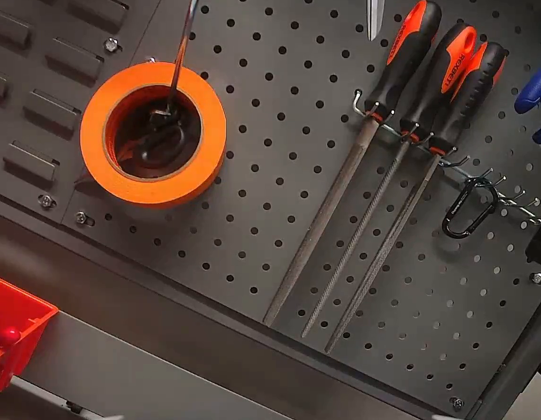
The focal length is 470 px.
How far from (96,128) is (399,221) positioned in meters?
0.271

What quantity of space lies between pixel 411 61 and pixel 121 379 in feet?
1.246

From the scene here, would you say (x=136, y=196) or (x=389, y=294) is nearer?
(x=136, y=196)

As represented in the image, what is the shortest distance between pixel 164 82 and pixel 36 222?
18.3cm

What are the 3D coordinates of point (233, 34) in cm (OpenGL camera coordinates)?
(-3.2, 15.4, -42.2)

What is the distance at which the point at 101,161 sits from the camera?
37.3 centimetres

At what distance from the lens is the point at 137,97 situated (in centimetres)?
38.9

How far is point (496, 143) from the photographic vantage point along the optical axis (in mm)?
428

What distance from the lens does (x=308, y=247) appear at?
418 mm

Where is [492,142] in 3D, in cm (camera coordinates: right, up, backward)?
(20.5, 6.7, -42.7)

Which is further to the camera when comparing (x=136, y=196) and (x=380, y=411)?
(x=380, y=411)

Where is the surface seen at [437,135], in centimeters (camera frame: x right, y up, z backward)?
(14.3, 6.7, -40.1)

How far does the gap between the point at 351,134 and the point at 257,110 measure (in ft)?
0.284

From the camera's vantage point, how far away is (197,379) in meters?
0.409

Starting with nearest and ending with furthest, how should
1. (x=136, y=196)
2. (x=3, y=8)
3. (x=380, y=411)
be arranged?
(x=136, y=196), (x=3, y=8), (x=380, y=411)

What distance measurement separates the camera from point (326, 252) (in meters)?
0.434

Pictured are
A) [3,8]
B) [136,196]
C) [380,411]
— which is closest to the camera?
[136,196]

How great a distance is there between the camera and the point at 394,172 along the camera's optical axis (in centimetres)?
41.9

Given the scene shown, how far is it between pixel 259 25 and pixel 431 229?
0.787 feet

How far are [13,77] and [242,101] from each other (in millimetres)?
210

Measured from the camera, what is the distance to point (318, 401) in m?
0.468

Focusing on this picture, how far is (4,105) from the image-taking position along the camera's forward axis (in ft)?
1.389
